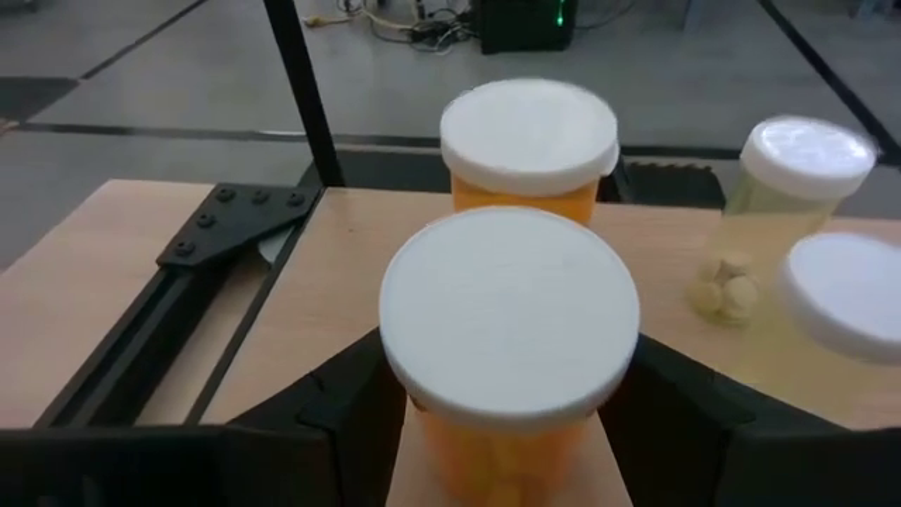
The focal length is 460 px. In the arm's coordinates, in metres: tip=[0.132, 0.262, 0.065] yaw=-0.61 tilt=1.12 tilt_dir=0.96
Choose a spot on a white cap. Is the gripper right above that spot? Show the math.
White cap: pixel (508, 331)
Where the gripper would land: (497, 337)
Gap right in the picture ≈ -0.001 m
Gap up in the picture ≈ -0.019 m
Picture right, in the arm's axes = (cos(yaw), sin(yaw)) = (cos(-0.61), sin(-0.61)) = (0.820, -0.573)
Picture up, in the arm's axes = (-sin(yaw), cos(yaw)) = (0.573, 0.820)
Move = gap right × picture right + gap up × picture up = -0.001 × (0.820, -0.573) + (-0.019) × (0.573, 0.820) = (-0.012, -0.015) m
Goal = tip + move = (0.132, 0.262) + (-0.012, -0.015) = (0.120, 0.247) m
Length of the move = √((-0.012)² + (-0.015)²) = 0.019 m
Lined up (within 0.02 m)? 0.019 < 0.02, so yes
